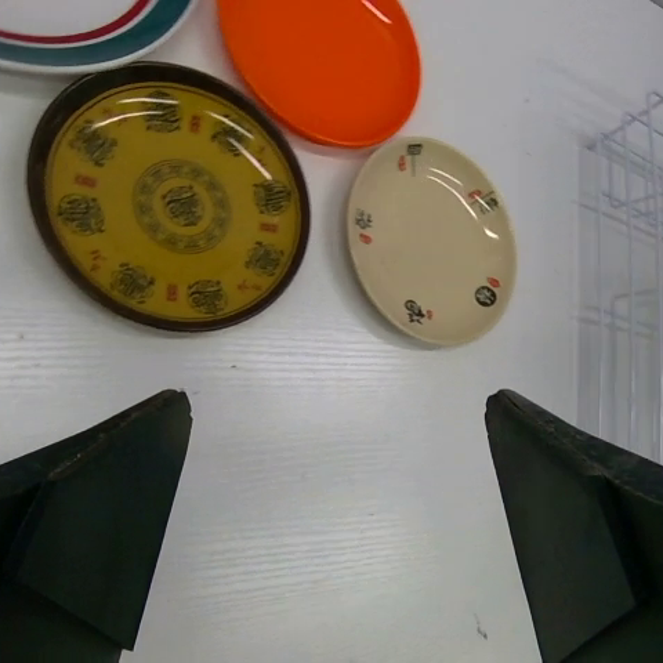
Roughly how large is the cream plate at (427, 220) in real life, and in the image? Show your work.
Physical size ≈ 15.0 cm
Edges: (402, 138), (460, 343)
Apparent size = √((460 − 402)² + (343 − 138)²) = 213 px
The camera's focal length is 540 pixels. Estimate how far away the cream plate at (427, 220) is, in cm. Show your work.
Distance = focal length × physical size ÷ apparent size = 540 × 15.0 ÷ 213 = 38.0 cm
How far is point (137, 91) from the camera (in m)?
0.293
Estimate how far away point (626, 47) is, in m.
0.578
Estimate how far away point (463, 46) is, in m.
0.446
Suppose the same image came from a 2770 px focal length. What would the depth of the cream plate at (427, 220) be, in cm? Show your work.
Distance = focal length × physical size ÷ apparent size = 2770 × 15.0 ÷ 213 = 195.1 cm
